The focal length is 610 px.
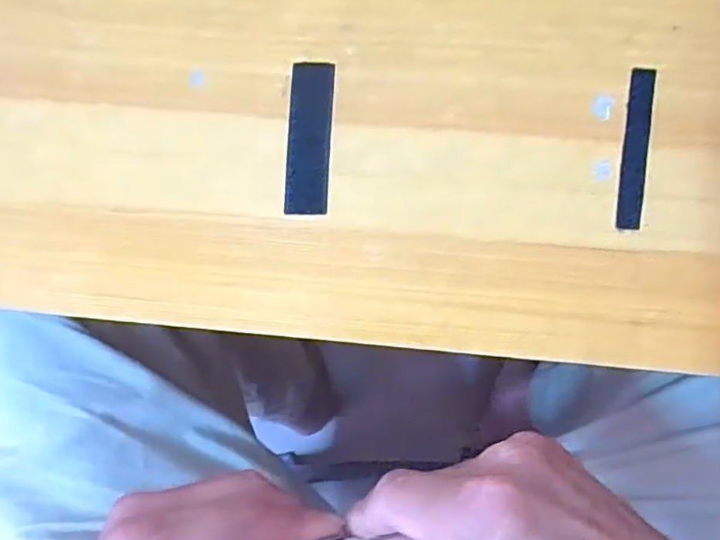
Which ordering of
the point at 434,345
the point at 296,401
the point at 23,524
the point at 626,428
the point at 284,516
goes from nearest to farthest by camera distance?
the point at 284,516, the point at 434,345, the point at 23,524, the point at 626,428, the point at 296,401

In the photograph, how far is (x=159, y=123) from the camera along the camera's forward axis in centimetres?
28.9

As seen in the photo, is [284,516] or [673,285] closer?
[284,516]

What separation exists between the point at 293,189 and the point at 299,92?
0.045 m

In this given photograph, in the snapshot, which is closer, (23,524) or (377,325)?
(377,325)

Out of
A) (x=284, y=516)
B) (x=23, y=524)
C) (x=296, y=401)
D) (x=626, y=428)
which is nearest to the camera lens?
(x=284, y=516)

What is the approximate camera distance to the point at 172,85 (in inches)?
11.48

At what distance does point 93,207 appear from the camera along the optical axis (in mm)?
282

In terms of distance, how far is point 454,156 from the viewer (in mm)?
282

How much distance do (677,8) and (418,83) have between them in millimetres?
118

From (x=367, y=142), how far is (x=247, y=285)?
0.278ft

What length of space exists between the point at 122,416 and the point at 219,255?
0.128 meters

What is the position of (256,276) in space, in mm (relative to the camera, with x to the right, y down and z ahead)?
(-47, 3, 275)

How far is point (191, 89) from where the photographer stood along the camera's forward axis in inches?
11.48

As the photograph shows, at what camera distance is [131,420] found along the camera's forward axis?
33.7 centimetres

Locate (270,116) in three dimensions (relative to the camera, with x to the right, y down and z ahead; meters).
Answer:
(-0.041, -0.070, 0.287)

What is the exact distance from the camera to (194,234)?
0.915ft

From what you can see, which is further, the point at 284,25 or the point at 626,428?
the point at 626,428

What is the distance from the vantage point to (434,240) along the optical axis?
0.277 metres

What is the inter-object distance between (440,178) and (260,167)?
8.2 cm

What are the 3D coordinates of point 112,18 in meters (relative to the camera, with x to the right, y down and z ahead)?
(-0.117, -0.118, 0.298)

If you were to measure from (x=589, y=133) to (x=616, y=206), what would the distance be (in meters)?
0.034

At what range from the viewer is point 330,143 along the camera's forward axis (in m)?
0.285
